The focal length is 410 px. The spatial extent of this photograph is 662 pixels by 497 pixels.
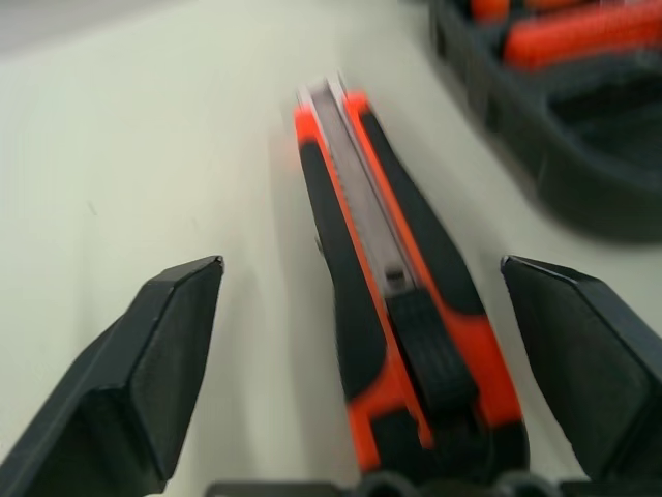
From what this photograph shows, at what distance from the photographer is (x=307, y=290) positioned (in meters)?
0.123

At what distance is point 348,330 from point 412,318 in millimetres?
16

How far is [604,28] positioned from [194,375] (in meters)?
0.169

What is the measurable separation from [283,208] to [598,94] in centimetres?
10.8

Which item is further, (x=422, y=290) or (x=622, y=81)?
(x=622, y=81)

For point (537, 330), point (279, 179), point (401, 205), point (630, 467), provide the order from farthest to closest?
point (279, 179) > point (401, 205) > point (537, 330) > point (630, 467)

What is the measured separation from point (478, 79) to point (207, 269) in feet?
0.382

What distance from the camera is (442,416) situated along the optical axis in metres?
0.085

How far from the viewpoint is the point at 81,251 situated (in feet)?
0.493

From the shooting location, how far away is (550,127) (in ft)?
0.374

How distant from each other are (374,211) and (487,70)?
0.216 ft

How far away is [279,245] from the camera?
13.5cm

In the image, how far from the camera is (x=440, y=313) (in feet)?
0.317

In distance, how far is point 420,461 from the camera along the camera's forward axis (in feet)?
0.250

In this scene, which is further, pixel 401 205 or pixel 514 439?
pixel 401 205

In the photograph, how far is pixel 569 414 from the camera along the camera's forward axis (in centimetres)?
7.4

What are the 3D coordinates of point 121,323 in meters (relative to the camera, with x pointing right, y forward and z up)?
(-0.035, 0.067, -0.012)

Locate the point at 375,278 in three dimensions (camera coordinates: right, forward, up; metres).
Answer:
(0.012, 0.109, -0.007)

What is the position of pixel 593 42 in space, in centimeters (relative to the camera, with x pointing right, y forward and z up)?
(9.0, 13.7, 7.2)

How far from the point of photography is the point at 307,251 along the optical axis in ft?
0.432

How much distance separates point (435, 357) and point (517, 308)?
0.076 feet

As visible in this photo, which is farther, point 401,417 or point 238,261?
point 238,261

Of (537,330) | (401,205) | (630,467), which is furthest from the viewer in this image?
(401,205)
